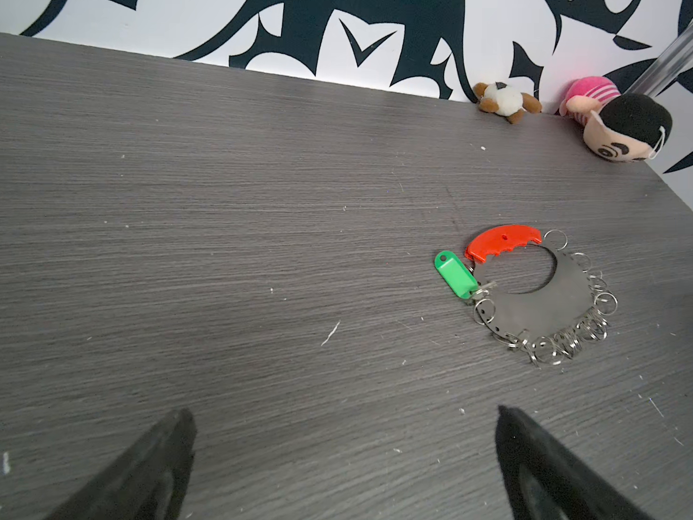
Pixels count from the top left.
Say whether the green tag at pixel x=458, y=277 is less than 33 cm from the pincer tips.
Yes.

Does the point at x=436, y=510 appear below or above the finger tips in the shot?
Below.

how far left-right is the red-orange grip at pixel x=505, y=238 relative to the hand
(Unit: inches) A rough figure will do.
Right: 7 in.

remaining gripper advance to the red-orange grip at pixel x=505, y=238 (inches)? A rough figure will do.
Approximately 10 in.

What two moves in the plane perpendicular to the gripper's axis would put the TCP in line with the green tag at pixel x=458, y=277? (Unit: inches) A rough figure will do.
Right: 4 in, down: 3 in.

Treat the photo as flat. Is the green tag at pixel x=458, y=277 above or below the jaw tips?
Above.

